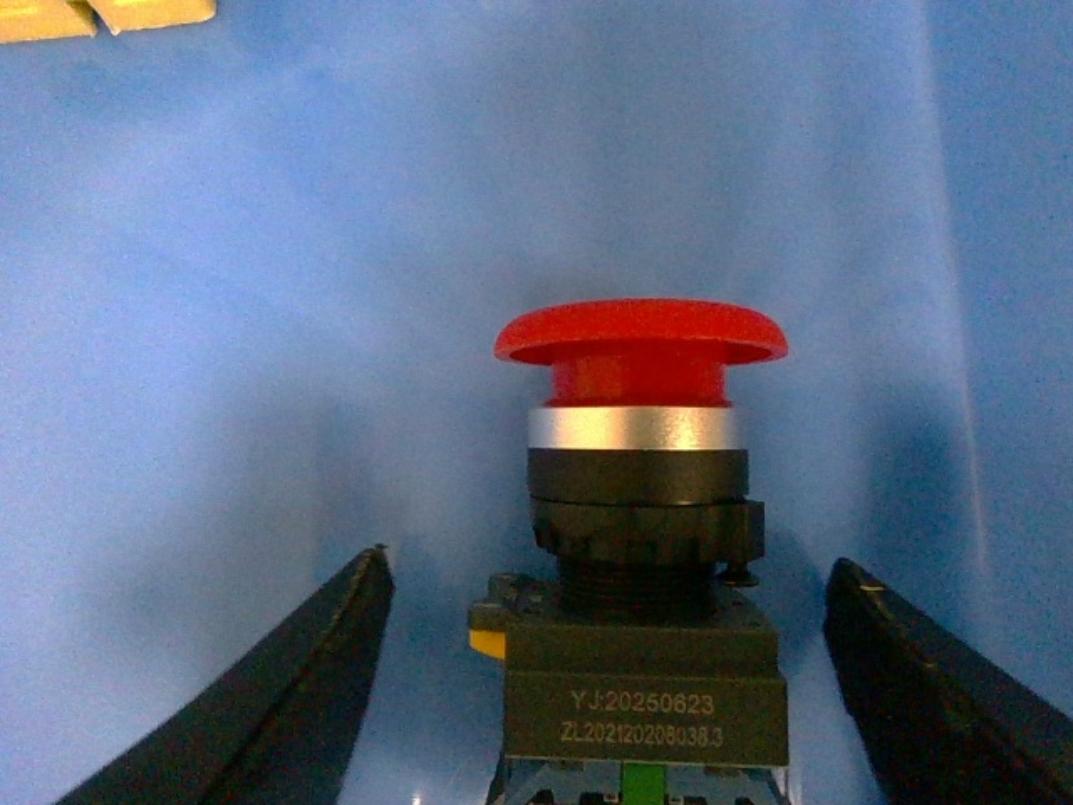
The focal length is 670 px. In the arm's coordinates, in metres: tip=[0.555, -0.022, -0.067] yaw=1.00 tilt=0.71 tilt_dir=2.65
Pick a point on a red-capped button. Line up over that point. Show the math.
Red-capped button: at (641, 503)
Where the gripper would land: (594, 553)
Error right in the picture ≈ 0.005 m
Error up in the picture ≈ 0.007 m
Picture right, in the arm's axes = (cos(yaw), sin(yaw)) = (cos(1.00), sin(1.00)) = (0.540, 0.841)
Picture up, in the arm's axes = (-sin(yaw), cos(yaw)) = (-0.841, 0.540)
Move = error right * picture right + error up * picture up = 0.005 * (0.540, 0.841) + 0.007 * (-0.841, 0.540) = (-0.003, 0.008) m
New position = tip + move = (0.555, -0.022) + (-0.003, 0.008) = (0.552, -0.014) m
Length of the move = sqrt((-0.003)^2 + 0.008^2) = 0.009 m
Lined up before moving (within 0.02 m)? 0.009 < 0.02, so yes
